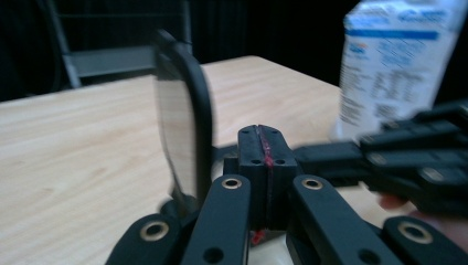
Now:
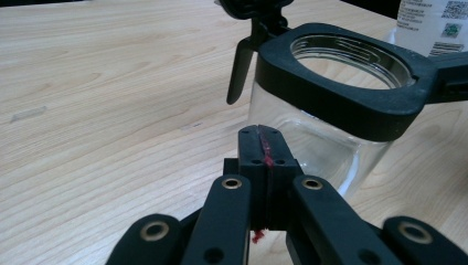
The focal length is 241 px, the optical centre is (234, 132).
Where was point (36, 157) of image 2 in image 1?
out of view
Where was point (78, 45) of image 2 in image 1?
[36, 152]
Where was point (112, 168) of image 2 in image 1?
out of view
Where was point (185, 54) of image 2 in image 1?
[144, 154]
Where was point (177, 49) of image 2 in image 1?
[136, 148]
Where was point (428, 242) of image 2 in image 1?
on the gripper
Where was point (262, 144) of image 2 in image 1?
on the gripper
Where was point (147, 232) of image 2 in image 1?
on the gripper
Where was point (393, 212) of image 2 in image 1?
out of view
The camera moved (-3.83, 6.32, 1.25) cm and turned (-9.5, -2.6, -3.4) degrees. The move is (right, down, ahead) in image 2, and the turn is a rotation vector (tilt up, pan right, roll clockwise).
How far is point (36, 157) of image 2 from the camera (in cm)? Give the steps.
Same point in image 1: out of view, so can't triangulate
Estimated depth: about 15.8 cm
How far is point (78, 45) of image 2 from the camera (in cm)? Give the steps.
Same point in image 1: (36, 152)
Lens distortion: small
Corrected for the turn = (36, 152) rotated by (9.5, 2.6, 3.4) degrees = (53, 101)
Disparity in y = 101 - 45 = 56 px
Pixels from centre = 101 - 132 = -31 px
Depth = (focal length * move down - pixels from centre * move ahead) / disparity = (241 * 6.32 - (-31) * 1.25) / 56 = (1523.12 - (-38.75)) / 56 = 1561.87 / 56 = 27.9 cm
